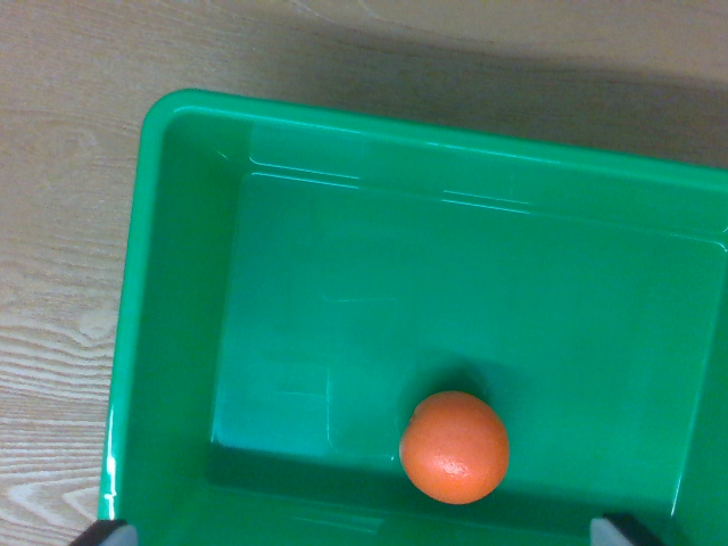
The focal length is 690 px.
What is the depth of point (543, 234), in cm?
48.1
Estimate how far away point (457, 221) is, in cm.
47.9
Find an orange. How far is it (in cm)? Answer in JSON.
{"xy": [453, 446], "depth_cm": 43.1}
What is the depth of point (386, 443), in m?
0.50
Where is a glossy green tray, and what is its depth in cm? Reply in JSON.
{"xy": [334, 267], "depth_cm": 48.3}
